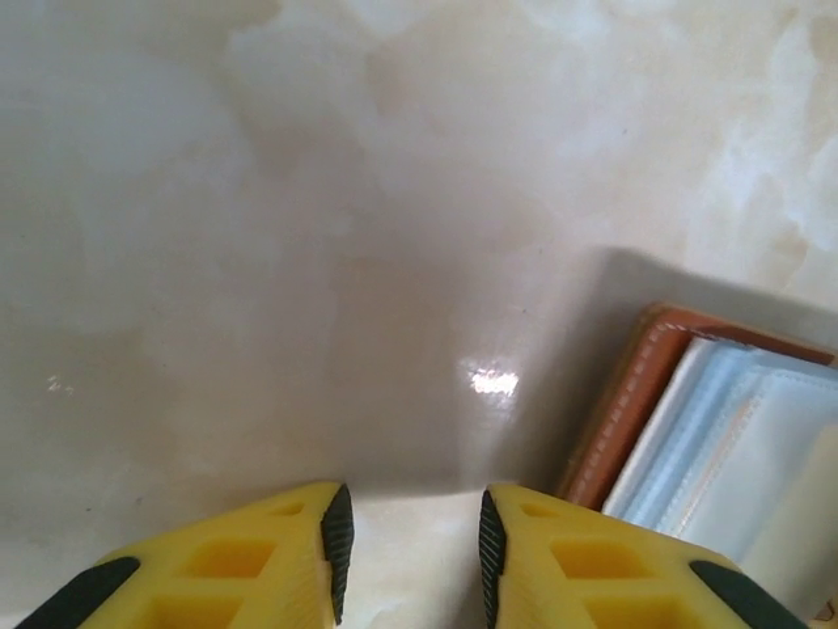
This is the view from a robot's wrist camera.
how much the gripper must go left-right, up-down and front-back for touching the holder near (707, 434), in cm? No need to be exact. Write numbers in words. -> Right: six centimetres; up: one centimetre; forward: one centimetre
